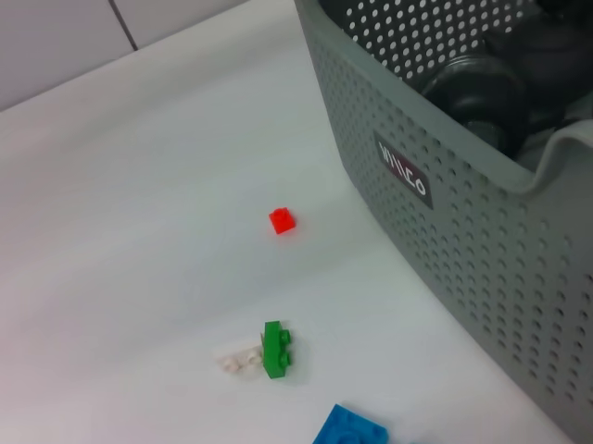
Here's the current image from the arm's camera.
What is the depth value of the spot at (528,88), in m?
0.425 m
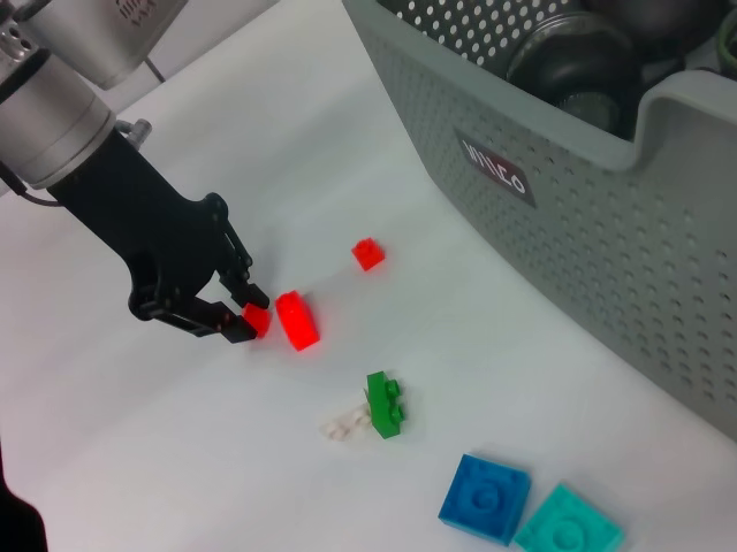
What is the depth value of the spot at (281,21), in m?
0.720 m
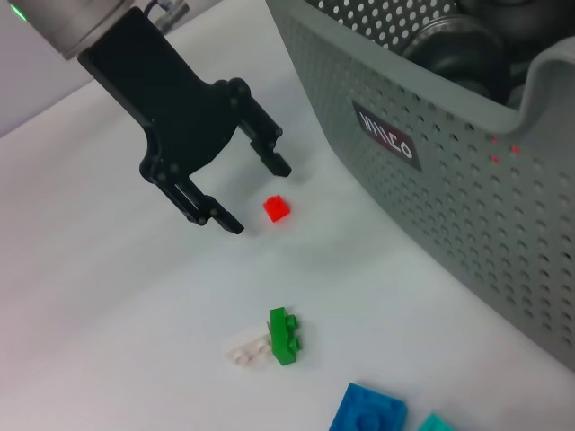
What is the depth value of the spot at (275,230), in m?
0.404 m
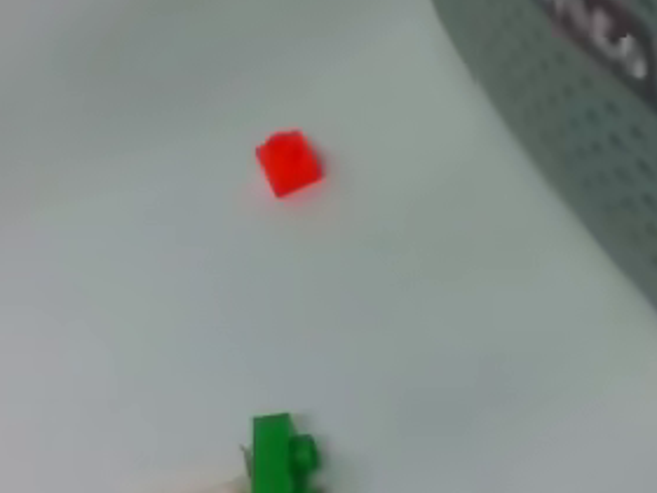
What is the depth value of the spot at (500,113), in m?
0.404 m
